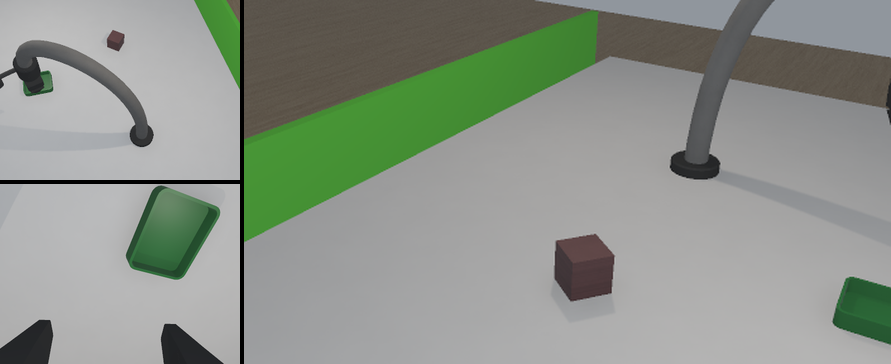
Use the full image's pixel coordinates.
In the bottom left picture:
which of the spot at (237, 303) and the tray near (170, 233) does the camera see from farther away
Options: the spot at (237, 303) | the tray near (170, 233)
the spot at (237, 303)
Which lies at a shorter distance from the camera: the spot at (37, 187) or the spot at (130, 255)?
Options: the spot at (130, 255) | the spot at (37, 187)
the spot at (37, 187)
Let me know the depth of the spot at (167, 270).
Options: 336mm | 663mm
336mm
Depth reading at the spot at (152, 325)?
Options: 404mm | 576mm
404mm
